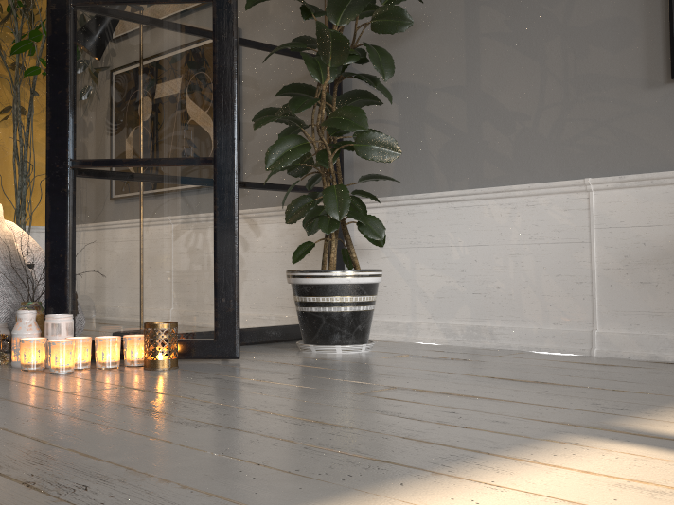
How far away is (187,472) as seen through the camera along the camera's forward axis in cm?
127

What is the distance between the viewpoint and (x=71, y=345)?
8.02 feet

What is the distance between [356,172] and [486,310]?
0.88m

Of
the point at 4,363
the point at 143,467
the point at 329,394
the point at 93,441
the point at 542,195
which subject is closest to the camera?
the point at 143,467

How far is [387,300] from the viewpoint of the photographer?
11.6 ft

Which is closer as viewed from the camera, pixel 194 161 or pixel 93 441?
pixel 93 441

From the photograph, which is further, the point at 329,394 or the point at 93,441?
the point at 329,394

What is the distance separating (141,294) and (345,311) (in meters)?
0.72

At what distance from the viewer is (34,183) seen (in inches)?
215

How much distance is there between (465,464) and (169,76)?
6.08 feet

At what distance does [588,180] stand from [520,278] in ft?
1.46

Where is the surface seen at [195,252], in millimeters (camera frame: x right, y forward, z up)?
(-466, 2736, -1)

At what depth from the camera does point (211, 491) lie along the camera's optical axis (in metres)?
1.16

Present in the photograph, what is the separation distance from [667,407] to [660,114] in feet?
4.04

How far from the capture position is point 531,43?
3.06m

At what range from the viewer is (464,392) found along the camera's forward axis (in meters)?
2.04

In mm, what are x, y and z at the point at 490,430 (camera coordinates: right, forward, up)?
(284, 1588, -330)

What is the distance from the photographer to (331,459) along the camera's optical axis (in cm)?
136

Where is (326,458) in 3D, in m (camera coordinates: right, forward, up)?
(-0.02, 1.37, -0.33)

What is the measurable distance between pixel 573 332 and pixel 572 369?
1.53 ft

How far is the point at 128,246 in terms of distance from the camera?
8.98 ft

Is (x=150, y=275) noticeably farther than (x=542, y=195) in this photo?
No

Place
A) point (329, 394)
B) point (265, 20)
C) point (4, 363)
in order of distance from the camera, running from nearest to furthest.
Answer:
1. point (329, 394)
2. point (4, 363)
3. point (265, 20)
